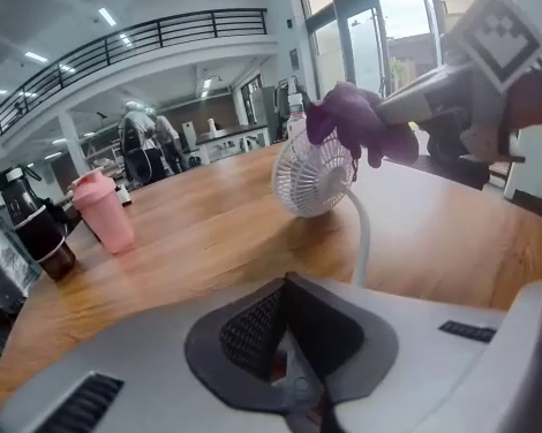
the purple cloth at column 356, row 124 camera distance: 158mm
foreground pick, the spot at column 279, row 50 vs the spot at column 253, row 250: The spot at column 253, row 250
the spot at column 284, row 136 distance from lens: 3856mm
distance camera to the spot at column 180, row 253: 272mm
